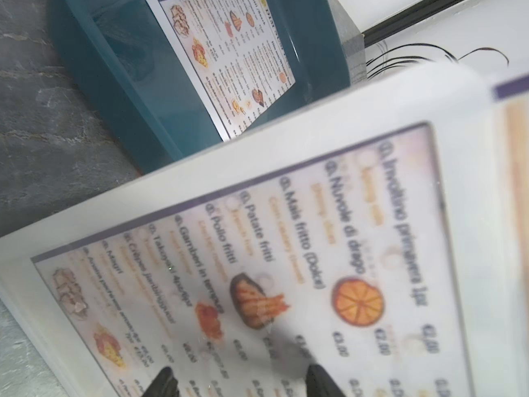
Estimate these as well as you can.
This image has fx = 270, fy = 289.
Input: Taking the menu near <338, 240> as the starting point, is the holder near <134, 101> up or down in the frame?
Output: Up.
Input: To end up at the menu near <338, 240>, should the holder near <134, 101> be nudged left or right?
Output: Right.
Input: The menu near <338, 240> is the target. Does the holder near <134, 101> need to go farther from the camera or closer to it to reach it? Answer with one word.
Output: Closer.
